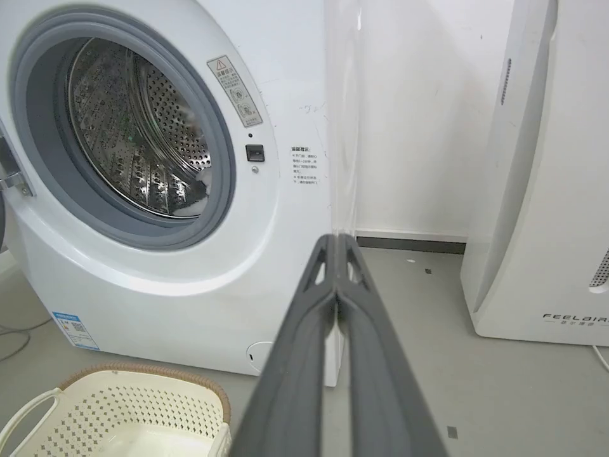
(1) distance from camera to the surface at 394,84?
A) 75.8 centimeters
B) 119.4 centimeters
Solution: A
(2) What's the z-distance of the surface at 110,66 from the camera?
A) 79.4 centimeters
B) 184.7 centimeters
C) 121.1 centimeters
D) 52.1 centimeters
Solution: D
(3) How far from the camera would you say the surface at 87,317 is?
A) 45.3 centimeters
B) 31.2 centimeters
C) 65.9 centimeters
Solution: C
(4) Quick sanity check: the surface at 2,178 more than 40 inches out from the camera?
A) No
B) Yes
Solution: A
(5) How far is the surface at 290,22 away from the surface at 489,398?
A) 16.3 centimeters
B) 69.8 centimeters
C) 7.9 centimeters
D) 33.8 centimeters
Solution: B
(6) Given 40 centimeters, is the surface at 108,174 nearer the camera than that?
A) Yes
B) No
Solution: B
